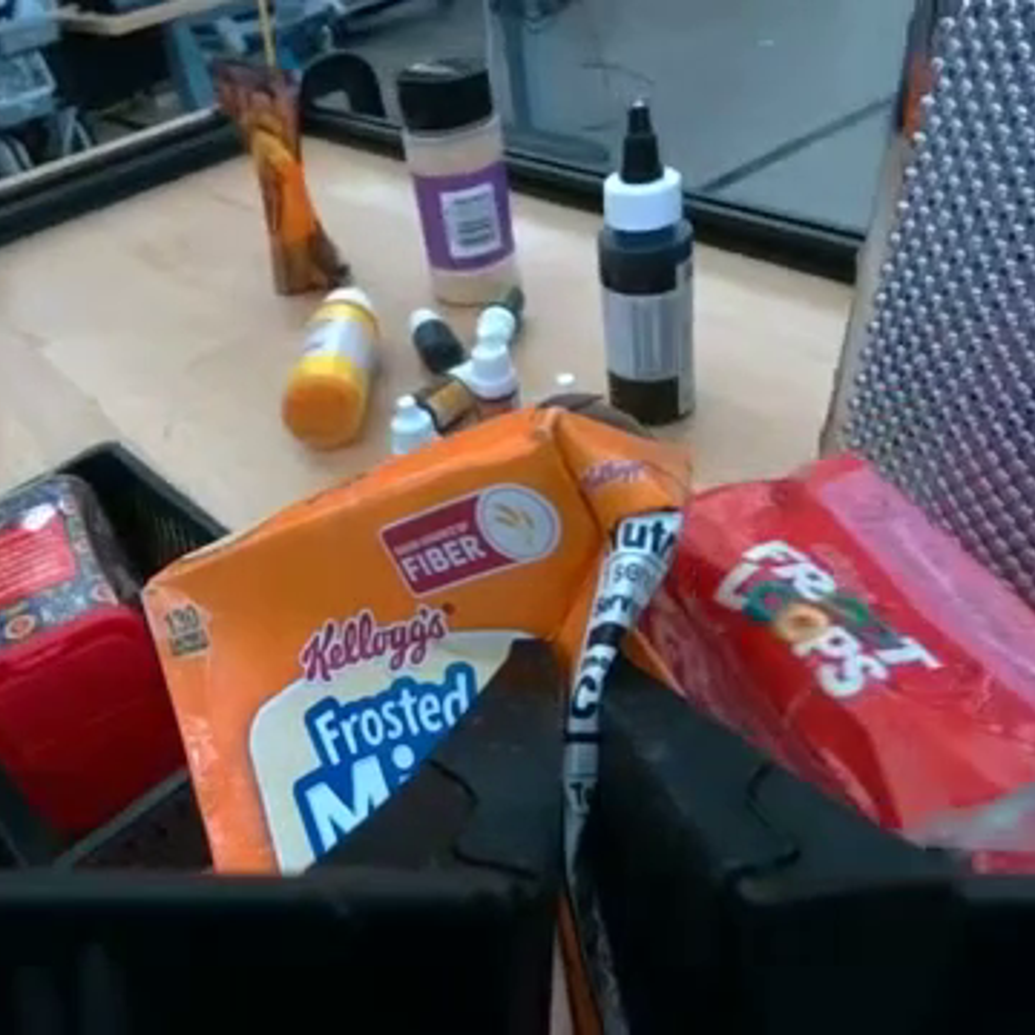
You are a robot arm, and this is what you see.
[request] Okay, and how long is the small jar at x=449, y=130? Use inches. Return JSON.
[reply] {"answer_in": 4}
